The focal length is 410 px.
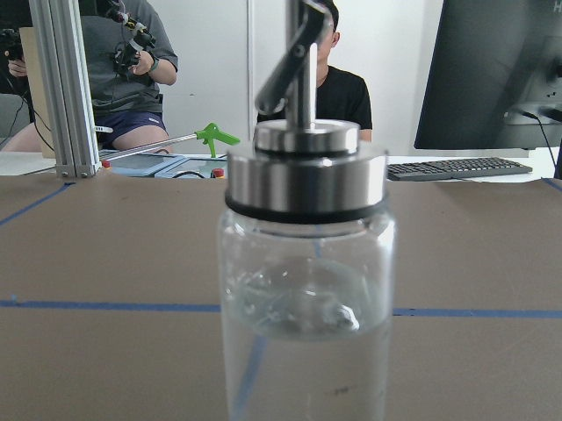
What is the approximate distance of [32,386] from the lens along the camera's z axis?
25.3cm

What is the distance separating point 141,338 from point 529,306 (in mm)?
317

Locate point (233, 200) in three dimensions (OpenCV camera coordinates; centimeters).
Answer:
(-2.0, -0.4, 16.9)

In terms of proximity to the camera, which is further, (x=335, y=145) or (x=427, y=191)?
(x=427, y=191)

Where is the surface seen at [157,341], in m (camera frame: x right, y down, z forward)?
(-0.091, 0.097, 0.296)

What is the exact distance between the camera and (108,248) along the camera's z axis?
0.44 metres

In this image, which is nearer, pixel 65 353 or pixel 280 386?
pixel 280 386

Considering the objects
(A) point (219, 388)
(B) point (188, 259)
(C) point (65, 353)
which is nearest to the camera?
(A) point (219, 388)

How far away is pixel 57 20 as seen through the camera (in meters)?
0.61

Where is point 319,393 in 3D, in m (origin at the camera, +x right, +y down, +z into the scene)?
(0.015, 0.076, 0.166)

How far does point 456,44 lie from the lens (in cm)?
72.5

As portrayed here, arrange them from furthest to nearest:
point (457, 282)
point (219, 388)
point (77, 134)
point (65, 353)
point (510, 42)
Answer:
1. point (510, 42)
2. point (77, 134)
3. point (457, 282)
4. point (65, 353)
5. point (219, 388)

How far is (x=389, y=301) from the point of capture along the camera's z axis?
0.18 m

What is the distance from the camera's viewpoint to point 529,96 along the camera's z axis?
0.79 m

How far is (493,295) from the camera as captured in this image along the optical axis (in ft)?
1.18

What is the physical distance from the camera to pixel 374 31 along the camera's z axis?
239.9 cm

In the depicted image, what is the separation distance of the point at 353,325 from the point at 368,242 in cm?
3.4

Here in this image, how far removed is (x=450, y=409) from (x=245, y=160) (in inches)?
7.69

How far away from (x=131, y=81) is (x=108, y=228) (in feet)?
4.51

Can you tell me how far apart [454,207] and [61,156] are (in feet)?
2.06

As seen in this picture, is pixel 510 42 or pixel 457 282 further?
pixel 510 42

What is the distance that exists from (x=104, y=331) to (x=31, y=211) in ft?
1.10

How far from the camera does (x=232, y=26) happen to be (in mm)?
2381
